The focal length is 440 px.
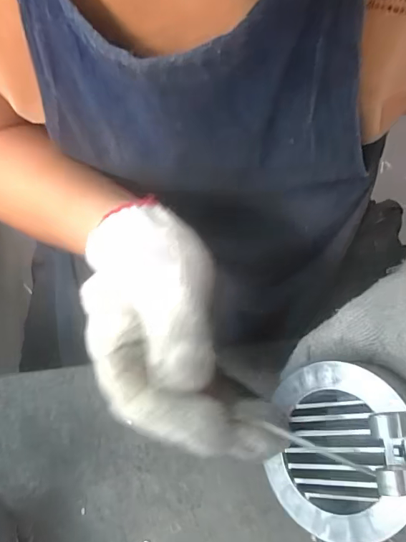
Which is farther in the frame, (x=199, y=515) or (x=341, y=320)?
(x=199, y=515)

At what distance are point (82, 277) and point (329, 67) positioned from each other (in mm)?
360

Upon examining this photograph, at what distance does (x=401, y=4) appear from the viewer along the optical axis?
0.226 m

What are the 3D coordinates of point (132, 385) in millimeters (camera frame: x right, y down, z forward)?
(-32, 53, 196)

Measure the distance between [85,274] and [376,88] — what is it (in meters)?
0.358

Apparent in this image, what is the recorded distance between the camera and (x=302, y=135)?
0.287 meters

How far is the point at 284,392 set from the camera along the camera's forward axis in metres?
0.234

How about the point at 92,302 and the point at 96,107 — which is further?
the point at 96,107

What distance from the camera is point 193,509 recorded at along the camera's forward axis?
0.300m

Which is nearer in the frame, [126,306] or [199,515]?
[126,306]

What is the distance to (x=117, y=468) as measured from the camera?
31.4 centimetres

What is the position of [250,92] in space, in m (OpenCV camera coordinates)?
(0.024, -0.087, 0.236)

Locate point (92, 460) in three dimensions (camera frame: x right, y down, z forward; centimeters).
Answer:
(-8.4, 14.4, 31.5)

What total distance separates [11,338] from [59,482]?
91.3cm

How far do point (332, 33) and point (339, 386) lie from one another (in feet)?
0.556

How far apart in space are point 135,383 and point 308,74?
0.599 feet

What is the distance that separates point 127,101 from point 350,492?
233 millimetres

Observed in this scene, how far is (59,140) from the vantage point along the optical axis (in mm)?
333

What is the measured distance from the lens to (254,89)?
23.5 centimetres

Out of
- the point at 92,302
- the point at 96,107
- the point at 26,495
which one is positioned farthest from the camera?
the point at 26,495

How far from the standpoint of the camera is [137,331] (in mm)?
222

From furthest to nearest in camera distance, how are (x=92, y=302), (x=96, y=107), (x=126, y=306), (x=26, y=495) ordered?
1. (x=26, y=495)
2. (x=96, y=107)
3. (x=92, y=302)
4. (x=126, y=306)

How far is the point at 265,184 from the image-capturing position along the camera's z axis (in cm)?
33.8
